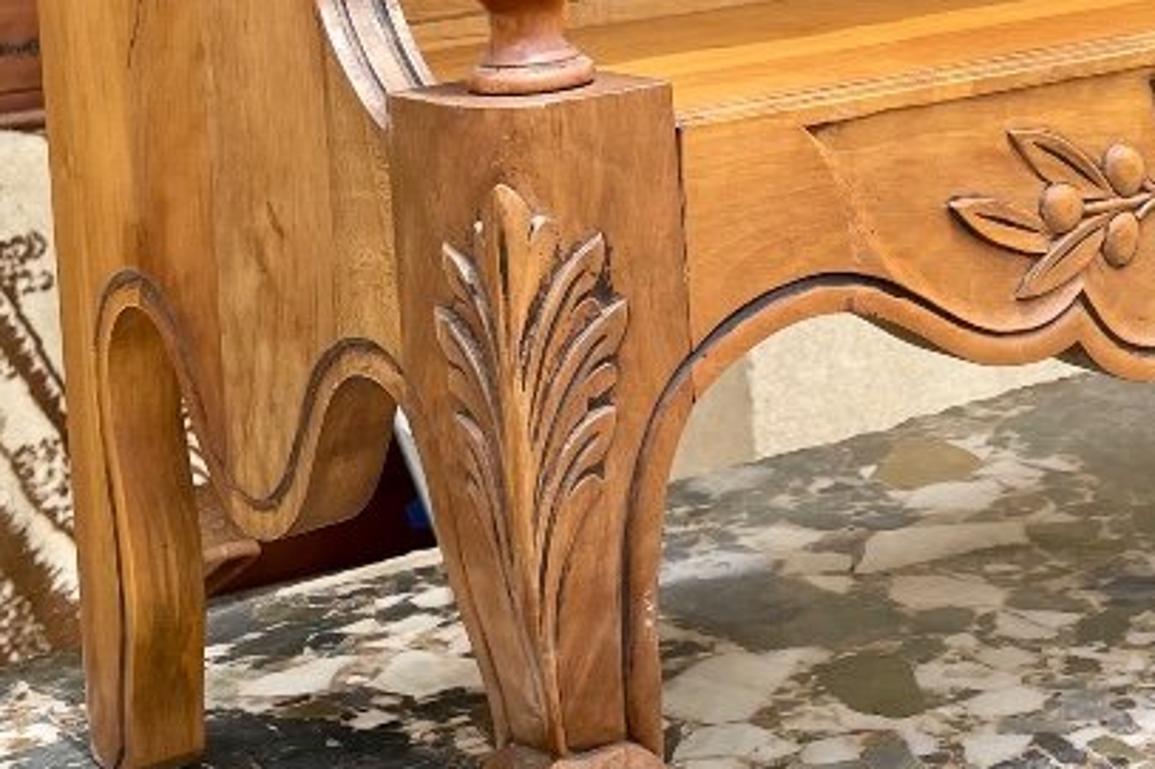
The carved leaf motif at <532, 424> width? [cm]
about 5.3 centimetres

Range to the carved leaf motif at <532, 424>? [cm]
about 124.8 centimetres

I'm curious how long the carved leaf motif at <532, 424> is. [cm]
about 18.8 centimetres

